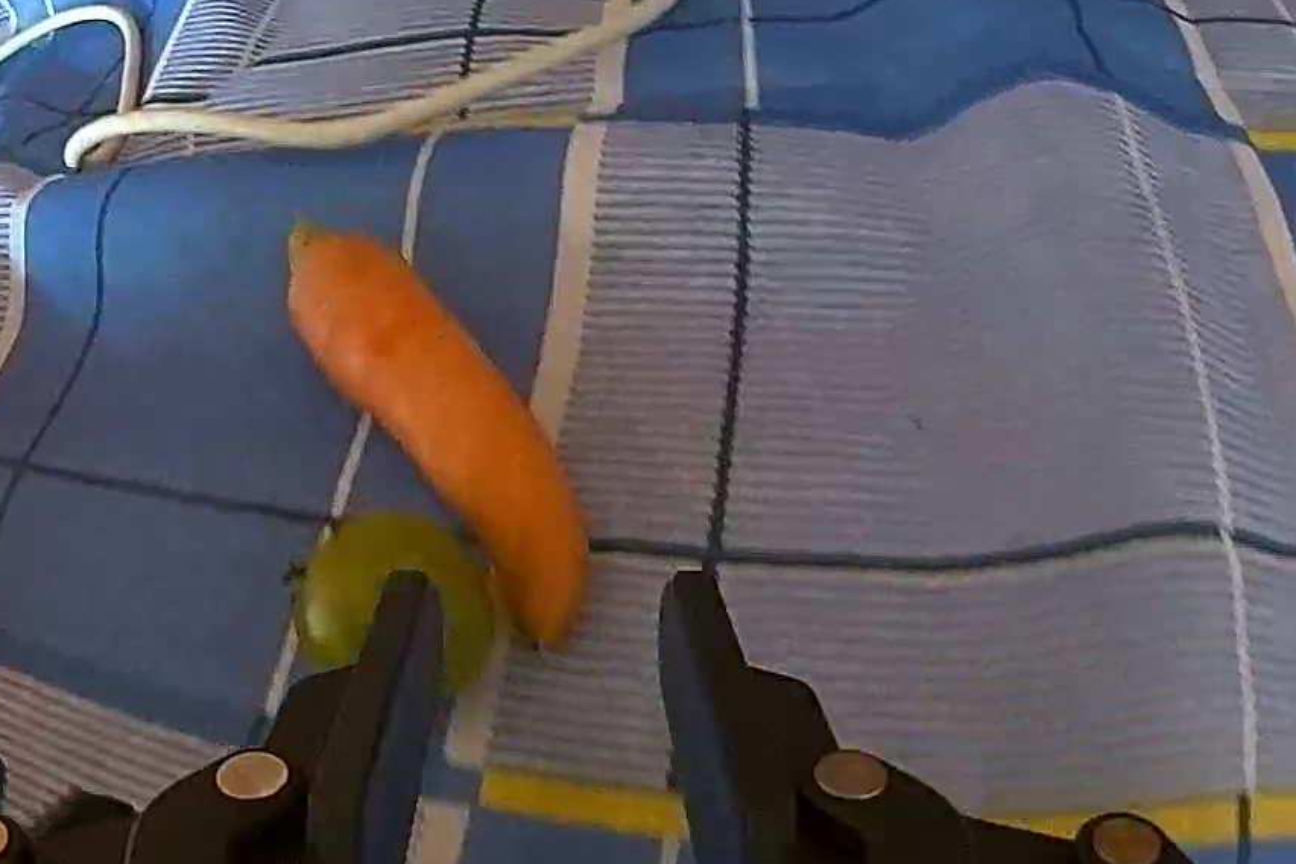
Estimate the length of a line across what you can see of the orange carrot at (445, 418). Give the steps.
Actual span ~ 2.3 cm
Edge pixels: (404, 450), (502, 375)
Span in pixels = sqrt((502 - 404)**2 + (450 - 375)**2) = 123 px
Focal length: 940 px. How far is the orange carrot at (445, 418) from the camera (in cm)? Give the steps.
Distance from the camera = focal length * actual span / span in pixels = 940 * 2.3 / 123 = 17.6 cm
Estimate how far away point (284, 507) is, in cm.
19.1
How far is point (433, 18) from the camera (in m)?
0.27
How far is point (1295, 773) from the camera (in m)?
0.10
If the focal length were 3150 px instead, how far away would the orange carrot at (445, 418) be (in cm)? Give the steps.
Distance from the camera = focal length * actual span / span in pixels = 3150 * 2.3 / 123 = 58.9 cm
